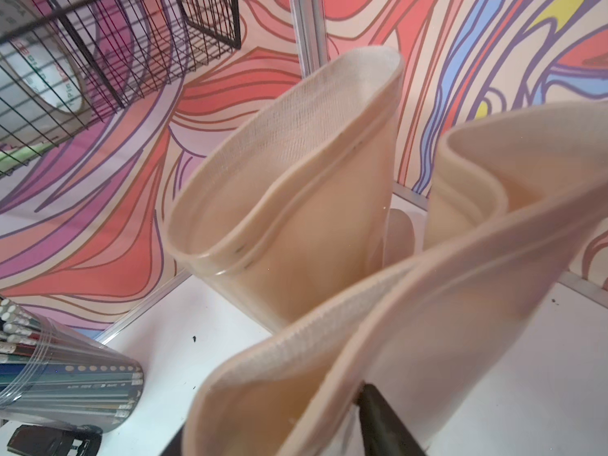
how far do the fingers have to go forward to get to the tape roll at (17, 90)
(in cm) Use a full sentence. The forward distance from the fingertips along the approach axis to the tape roll at (17, 90) is 15.0 cm.
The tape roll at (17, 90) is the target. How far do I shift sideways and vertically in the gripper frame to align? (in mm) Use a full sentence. The gripper should go 194 mm to the left and 92 mm up.
